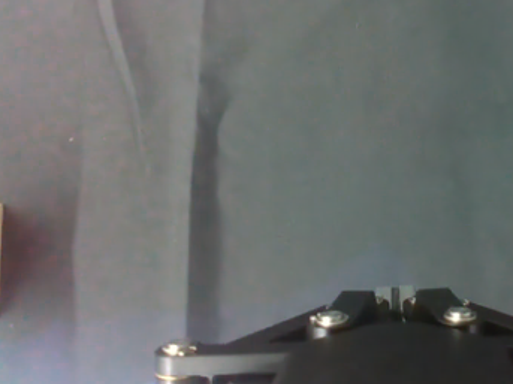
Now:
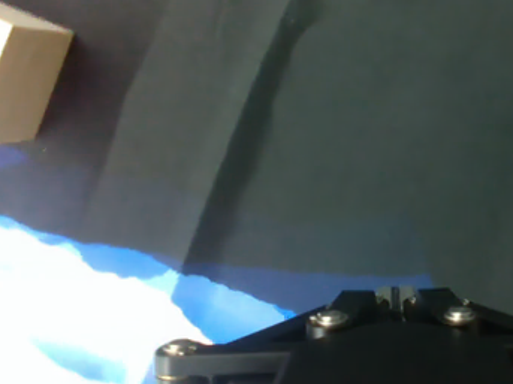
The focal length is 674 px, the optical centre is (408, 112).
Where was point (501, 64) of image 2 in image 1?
[412, 76]
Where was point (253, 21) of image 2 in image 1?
[170, 126]
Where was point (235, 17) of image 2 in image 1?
[152, 128]
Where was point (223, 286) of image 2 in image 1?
out of view
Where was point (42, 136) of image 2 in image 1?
[4, 313]
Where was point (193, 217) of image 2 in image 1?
[180, 333]
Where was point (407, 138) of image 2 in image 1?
[354, 175]
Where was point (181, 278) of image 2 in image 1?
out of view
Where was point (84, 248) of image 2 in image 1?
out of view
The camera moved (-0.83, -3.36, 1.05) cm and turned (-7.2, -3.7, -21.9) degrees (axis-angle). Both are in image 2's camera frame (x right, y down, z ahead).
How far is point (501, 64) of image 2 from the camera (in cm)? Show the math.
In image 1: (412, 76)
Lens distortion: small
Corrected for the turn = (412, 76) rotated by (7.2, 3.7, 21.9) degrees = (485, 4)
Shift in y = 4 - 64 = -60 px
Pixels from centre = 4 - 112 = -108 px
Depth = (focal length * move down - pixels from centre * move ahead) / shift = (674 * (-3.36) - (-108) * 1.05) / (-60) = (-2264.64 - (-113.4)) / (-60) = -2151.24 / (-60) = 35.9 cm
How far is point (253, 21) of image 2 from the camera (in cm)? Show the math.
In image 1: (170, 126)
Lens distortion: small
Corrected for the turn = (170, 126) rotated by (7.2, 3.7, 21.9) degrees = (242, -38)
Shift in y = -38 - 21 = -59 px
Pixels from centre = -38 - 112 = -150 px
Depth = (focal length * move down - pixels from centre * move ahead) / shift = (674 * (-3.36) - (-150) * 1.05) / (-59) = (-2264.64 - (-157.5)) / (-59) = -2107.14 / (-59) = 35.7 cm
